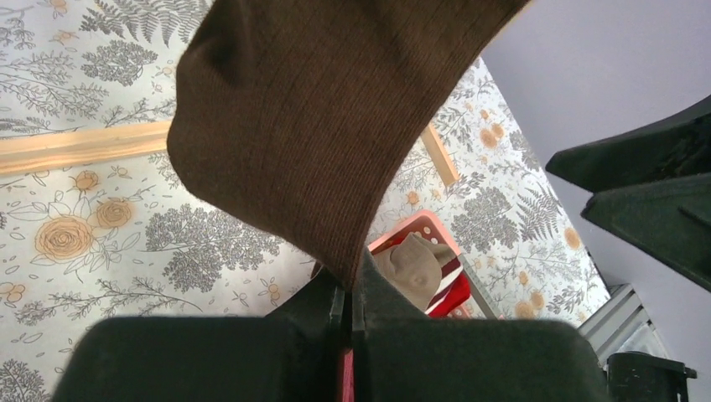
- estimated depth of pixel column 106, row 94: 0.368 m
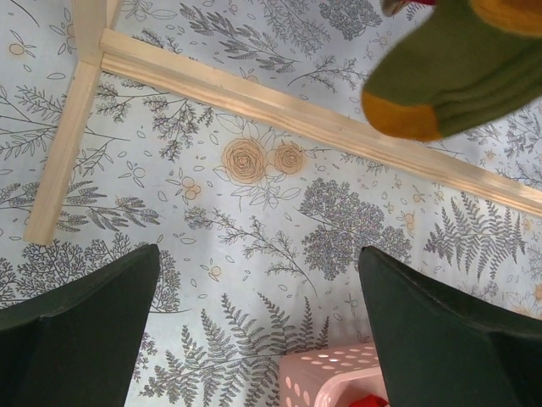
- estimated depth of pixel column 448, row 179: 0.368 m
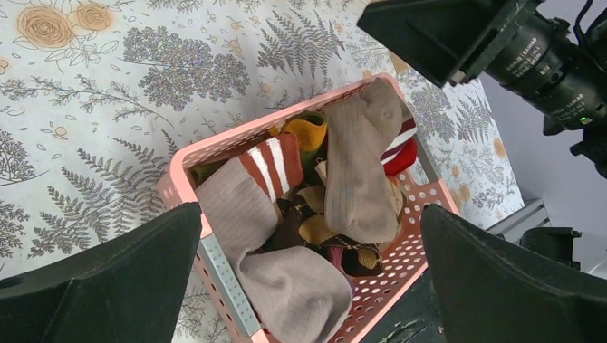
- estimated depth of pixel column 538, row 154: 0.783 m
